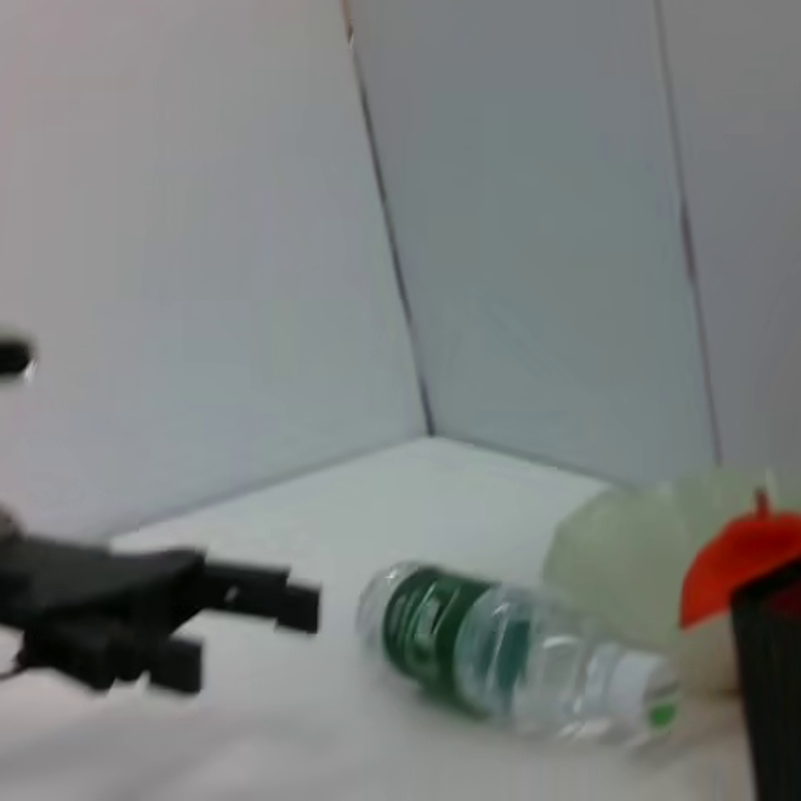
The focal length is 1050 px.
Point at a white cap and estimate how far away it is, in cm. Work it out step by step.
Position in the image: (641, 683)
Endpoints: (637, 721), (649, 653)
Size in pixels = sqrt((649 - 637)^2 + (721 - 653)^2) = 69 px
True size ≈ 2.8 cm
Depth = focal length * true size / size in pixels = 1050 * 2.8 / 69 = 42.6 cm
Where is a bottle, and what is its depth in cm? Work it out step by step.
Position in the image: (505, 653)
Endpoints: (494, 720), (541, 594)
Size in pixels = sqrt((541 - 494)^2 + (720 - 594)^2) = 134 px
True size ≈ 6.1 cm
Depth = focal length * true size / size in pixels = 1050 * 6.1 / 134 = 47.8 cm
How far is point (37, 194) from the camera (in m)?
0.83
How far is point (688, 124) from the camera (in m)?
0.63
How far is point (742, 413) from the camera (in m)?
0.66
